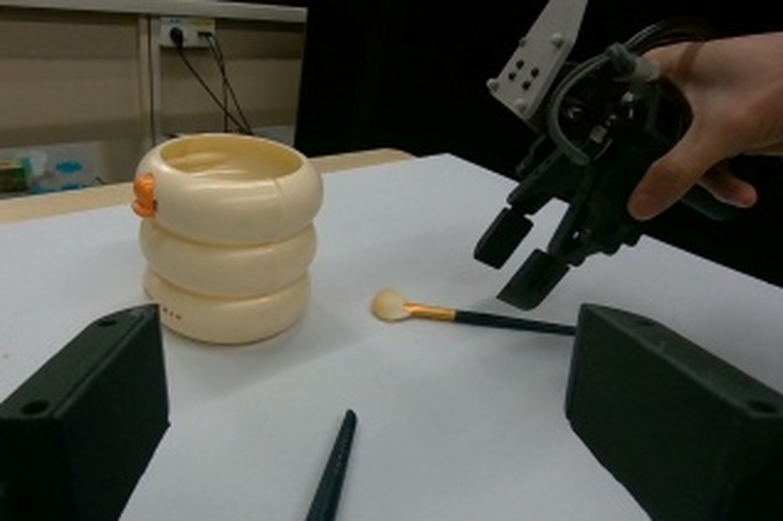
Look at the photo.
Is the holder at (228, 233) small enough across to fit a 7cm opening?
No.
What's the depth of the holder at (228, 233) in this frame? Give it in centimeters. Use a full sentence.
From the lens, the holder at (228, 233) is about 26.8cm away.
